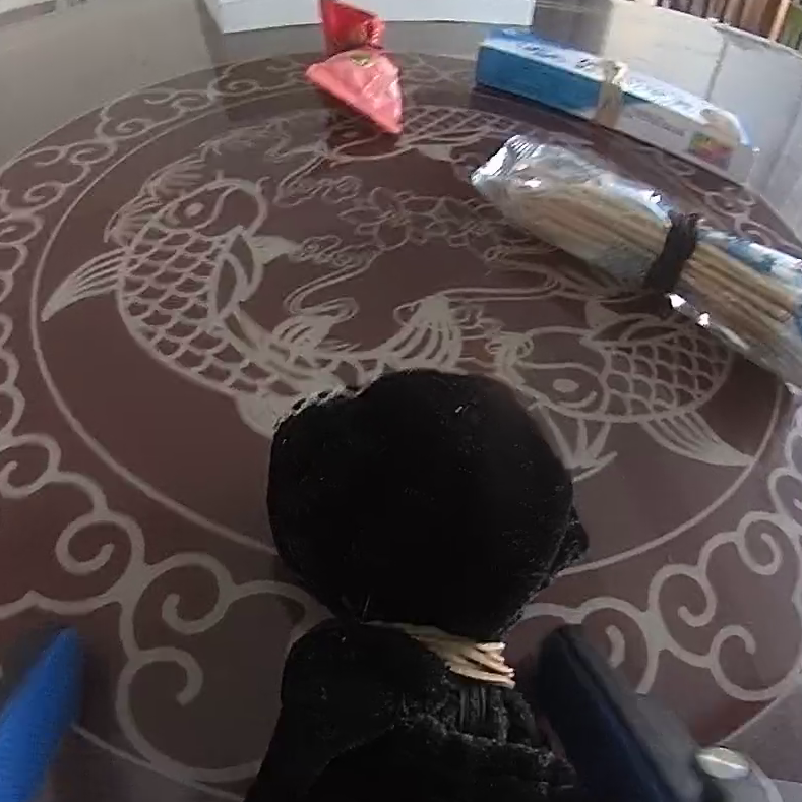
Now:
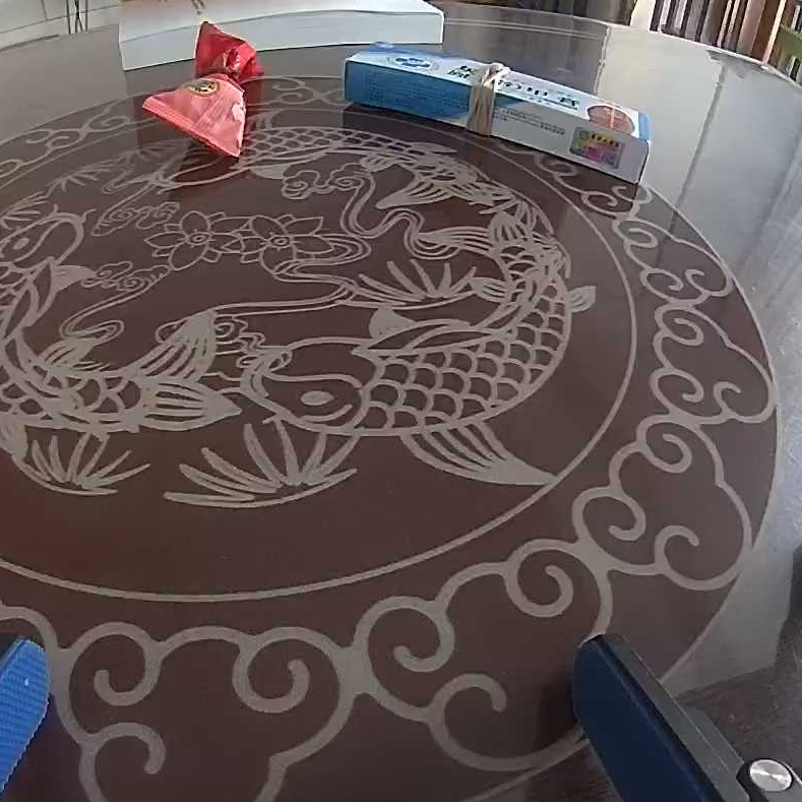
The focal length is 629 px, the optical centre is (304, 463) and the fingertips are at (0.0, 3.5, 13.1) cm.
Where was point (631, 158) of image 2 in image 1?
[738, 162]
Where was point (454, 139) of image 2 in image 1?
[581, 130]
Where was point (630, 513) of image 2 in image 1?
out of view
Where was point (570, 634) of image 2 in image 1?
[784, 589]
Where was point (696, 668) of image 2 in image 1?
out of view
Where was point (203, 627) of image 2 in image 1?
[533, 604]
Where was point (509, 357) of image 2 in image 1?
[698, 351]
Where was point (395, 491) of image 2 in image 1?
[649, 472]
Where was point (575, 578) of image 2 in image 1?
[780, 543]
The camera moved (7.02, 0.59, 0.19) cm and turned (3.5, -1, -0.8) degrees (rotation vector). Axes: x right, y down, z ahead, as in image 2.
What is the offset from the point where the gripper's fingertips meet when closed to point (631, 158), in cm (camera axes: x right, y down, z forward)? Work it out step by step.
In image 1: (738, 162)
Lens distortion: too large to triangulate
Depth by eye ~ 22.1 cm
Right of the camera ~ 14.1 cm
Down from the camera ~ -13.2 cm
From the fingertips = (right, down, depth) - fingertips = (14.1, -13.2, 22.1) - (0.0, 3.5, 13.1) = (14.1, -16.7, 9.0) cm
Between the fingers? no
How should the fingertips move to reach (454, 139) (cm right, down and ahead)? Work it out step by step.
In image 1: (581, 130)
Lens distortion: too large to triangulate
Depth by eye ~ 24.5 cm
Right of the camera ~ 6.6 cm
Down from the camera ~ -14.3 cm
From the fingertips = (right, down, depth) - fingertips = (6.6, -14.3, 24.5) - (0.0, 3.5, 13.1) = (6.6, -17.8, 11.4) cm
Between the fingers? no
